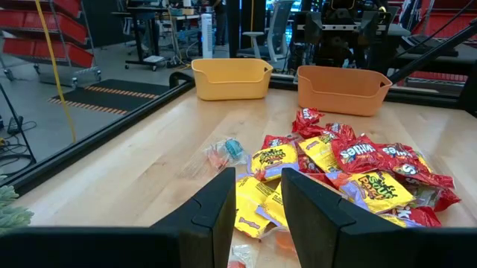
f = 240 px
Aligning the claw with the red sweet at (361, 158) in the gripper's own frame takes 15 cm right and 8 cm down.
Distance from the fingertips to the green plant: 19 cm.
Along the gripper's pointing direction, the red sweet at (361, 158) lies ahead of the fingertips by 19 cm.
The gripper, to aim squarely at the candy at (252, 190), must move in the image down.
